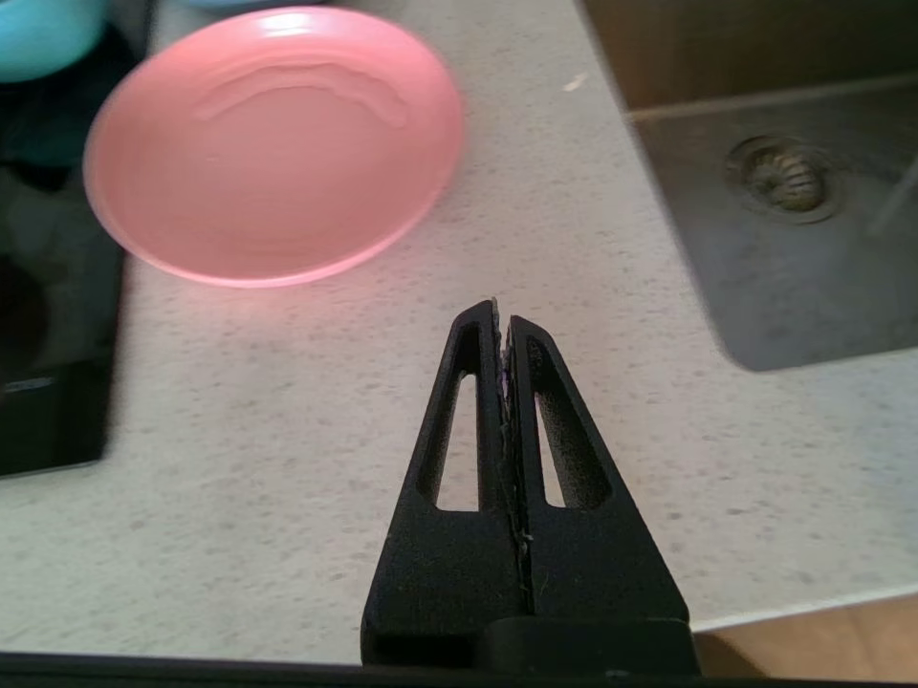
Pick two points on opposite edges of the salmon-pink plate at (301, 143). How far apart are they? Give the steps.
Physical span ≈ 20.6 cm
Opposite edges: (85, 172), (462, 123)
Apparent span = sqrt((462 - 85)^2 + (172 - 123)^2) = 380 px
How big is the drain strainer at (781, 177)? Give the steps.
Physical span ≈ 11.2 cm
Opposite edges: (727, 159), (839, 197)
Apparent span = sqrt((839 - 727)^2 + (197 - 159)^2) = 118 px
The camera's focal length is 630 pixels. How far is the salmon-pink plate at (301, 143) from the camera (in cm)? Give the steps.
Depth = focal length * physical span / apparent span = 630 * 20.6 / 380 = 34.2 cm
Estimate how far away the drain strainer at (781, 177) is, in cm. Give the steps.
Depth = focal length * physical span / apparent span = 630 * 11.2 / 118 = 59.8 cm
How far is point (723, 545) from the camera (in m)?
0.260
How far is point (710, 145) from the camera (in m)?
0.638
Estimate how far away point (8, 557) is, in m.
0.273
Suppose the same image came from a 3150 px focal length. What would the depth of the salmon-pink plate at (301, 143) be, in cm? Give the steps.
Depth = focal length * physical span / apparent span = 3150 * 20.6 / 380 = 170.8 cm
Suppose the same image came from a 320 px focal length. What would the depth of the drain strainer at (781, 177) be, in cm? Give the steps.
Depth = focal length * physical span / apparent span = 320 * 11.2 / 118 = 30.4 cm
